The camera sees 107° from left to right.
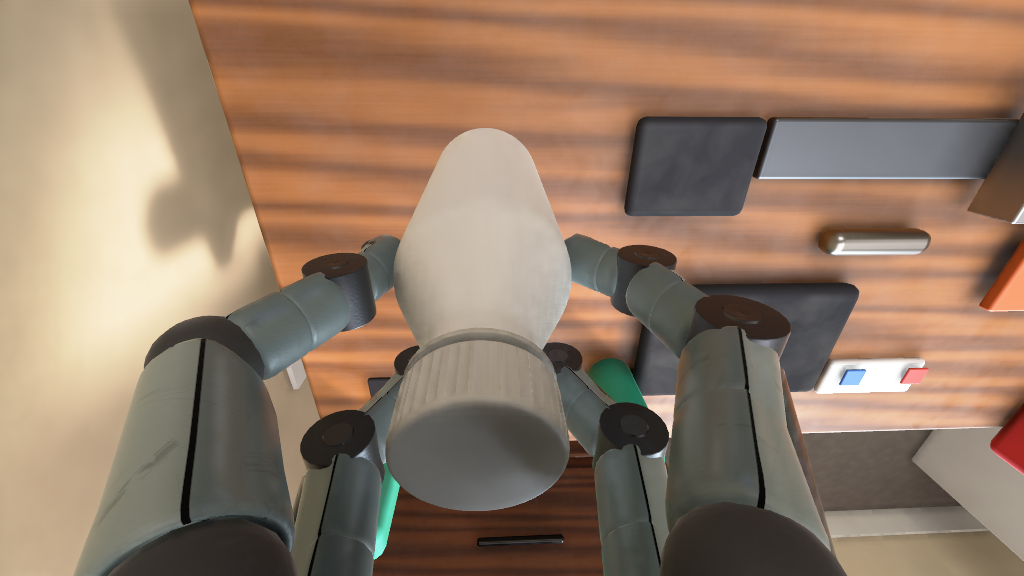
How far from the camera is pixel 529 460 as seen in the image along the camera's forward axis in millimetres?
66

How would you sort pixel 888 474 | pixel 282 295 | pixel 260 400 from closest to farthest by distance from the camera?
1. pixel 260 400
2. pixel 282 295
3. pixel 888 474

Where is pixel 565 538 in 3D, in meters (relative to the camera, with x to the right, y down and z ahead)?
(0.137, 0.640, 0.979)

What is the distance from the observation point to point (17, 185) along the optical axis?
1.225ft

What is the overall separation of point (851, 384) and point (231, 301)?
0.986m

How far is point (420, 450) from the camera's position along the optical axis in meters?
0.063

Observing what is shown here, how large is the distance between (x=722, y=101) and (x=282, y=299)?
0.433 m

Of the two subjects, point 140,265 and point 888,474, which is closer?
point 140,265

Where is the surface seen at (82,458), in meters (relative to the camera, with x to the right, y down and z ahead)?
(-0.481, 0.191, 0.429)

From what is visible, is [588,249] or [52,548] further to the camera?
[52,548]

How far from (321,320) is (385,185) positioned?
1.129ft

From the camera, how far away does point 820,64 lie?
36.6 cm

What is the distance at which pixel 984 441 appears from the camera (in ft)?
5.150

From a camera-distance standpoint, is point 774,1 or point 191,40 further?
point 191,40

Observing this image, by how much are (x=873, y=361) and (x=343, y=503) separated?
0.709 meters

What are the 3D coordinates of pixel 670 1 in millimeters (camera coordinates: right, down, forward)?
(140, -252, 337)

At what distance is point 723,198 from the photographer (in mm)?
406

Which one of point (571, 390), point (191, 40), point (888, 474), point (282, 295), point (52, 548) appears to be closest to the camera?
point (282, 295)

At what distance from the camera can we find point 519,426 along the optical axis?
0.200 feet

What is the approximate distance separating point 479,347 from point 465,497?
1.13 inches

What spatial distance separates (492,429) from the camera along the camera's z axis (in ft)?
0.201

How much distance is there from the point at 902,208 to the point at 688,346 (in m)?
0.559

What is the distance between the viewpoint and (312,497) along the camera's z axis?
3.29 inches
